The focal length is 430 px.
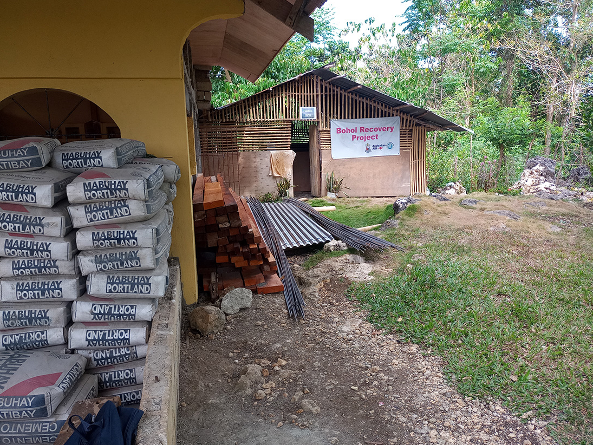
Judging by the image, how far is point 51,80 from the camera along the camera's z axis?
405cm

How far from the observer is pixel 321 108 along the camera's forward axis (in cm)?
1425

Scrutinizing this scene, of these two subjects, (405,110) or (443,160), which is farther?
(443,160)

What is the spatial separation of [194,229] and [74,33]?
2.26m

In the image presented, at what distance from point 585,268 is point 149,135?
234 inches

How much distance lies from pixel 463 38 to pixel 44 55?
72.8 ft

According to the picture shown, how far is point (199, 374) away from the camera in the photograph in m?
3.79

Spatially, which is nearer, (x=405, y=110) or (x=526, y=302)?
(x=526, y=302)

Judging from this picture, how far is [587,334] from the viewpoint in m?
4.21

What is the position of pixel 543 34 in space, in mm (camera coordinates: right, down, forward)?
(11091, -8411, 19295)

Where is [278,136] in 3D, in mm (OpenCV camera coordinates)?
(-612, -2865, 14265)

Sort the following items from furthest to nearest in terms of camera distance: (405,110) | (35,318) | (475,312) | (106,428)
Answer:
(405,110), (475,312), (35,318), (106,428)

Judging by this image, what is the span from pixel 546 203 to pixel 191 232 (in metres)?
9.87

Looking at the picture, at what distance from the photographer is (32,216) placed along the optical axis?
2.84 m

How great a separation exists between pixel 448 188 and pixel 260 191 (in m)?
6.34

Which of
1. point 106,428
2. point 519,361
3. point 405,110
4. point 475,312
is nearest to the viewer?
point 106,428

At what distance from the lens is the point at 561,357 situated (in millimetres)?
3858

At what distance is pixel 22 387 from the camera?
2391 mm

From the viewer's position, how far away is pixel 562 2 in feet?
60.7

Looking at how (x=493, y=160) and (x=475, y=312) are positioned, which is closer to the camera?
(x=475, y=312)

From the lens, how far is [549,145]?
17.1 meters

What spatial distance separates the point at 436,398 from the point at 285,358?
1408 millimetres

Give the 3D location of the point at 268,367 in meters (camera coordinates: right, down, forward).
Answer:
(-0.26, 1.34, 3.97)
